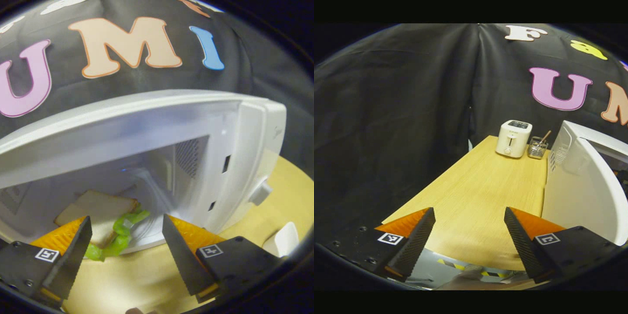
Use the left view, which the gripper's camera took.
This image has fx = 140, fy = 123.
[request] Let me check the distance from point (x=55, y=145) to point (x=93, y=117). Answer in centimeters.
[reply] 3.1 cm.
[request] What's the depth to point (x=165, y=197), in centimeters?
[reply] 27.3 cm.
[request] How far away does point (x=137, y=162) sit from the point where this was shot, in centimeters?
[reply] 38.7 cm.
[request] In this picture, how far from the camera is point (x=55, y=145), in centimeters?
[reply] 7.0 cm.
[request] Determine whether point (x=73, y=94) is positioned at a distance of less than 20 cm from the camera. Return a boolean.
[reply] False
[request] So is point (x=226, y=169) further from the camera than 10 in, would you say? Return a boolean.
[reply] False
